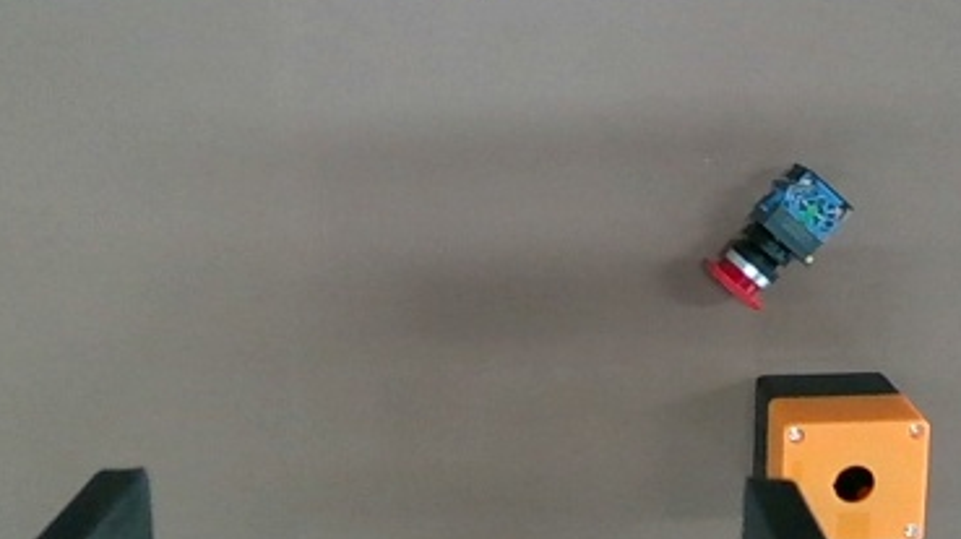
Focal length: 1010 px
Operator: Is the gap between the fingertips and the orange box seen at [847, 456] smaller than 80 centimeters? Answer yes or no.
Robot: yes
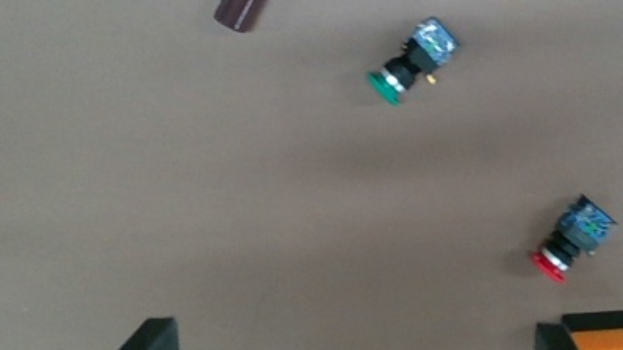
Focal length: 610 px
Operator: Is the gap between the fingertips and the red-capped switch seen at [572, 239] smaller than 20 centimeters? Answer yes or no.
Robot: no
